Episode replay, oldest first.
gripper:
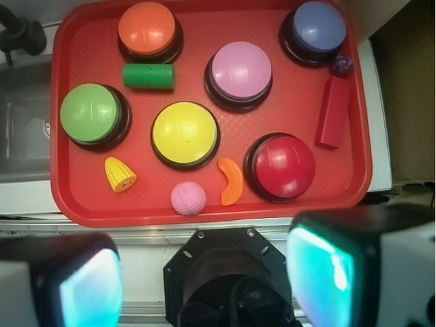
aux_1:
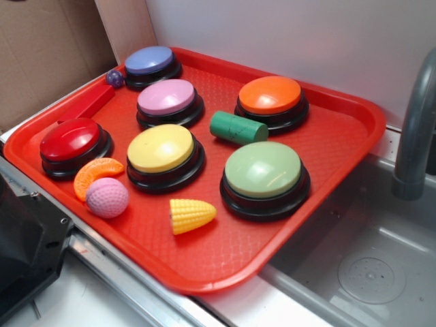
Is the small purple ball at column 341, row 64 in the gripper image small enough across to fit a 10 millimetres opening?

no

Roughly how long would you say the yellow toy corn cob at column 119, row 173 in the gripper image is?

41 millimetres

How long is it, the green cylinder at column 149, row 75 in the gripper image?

63 millimetres

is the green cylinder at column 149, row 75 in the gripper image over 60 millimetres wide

no

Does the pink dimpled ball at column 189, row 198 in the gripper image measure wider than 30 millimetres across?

yes

